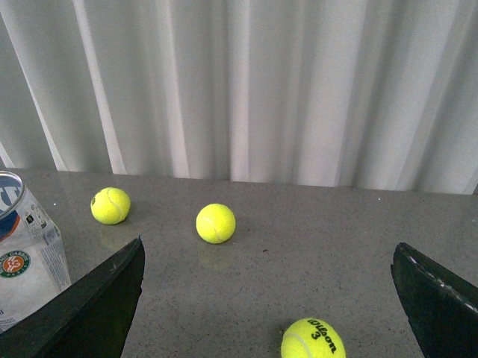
**How far is the ball at (214, 220) from the end of the gripper fingers (millimeters)? Roughly is fine.**
roughly 401 mm

